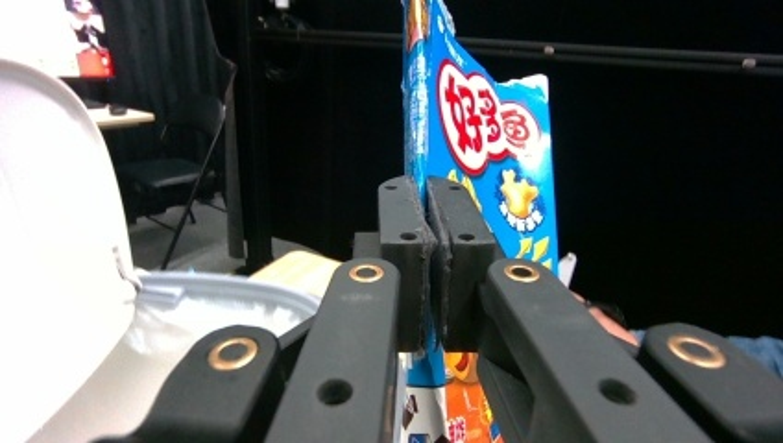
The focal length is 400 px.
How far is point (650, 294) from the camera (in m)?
1.13
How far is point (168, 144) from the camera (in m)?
2.25
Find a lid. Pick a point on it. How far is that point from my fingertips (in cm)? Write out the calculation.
Where the fingertips would meet: at (409, 204), depth: about 10.8 cm
Lid: at (67, 314), depth: about 19.4 cm
Forward = object depth - fingertip depth = 19.4 - 10.8 = 8.6 cm
Right of the fingertips: about -16.3 cm
Down from the fingertips: about 5.0 cm
Distance = sqrt(forward^2 + right^2 + down^2) = sqrt(8.6^2 + (-16.3)^2 + 5.0^2) = 19.1 cm
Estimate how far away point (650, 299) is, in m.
1.14
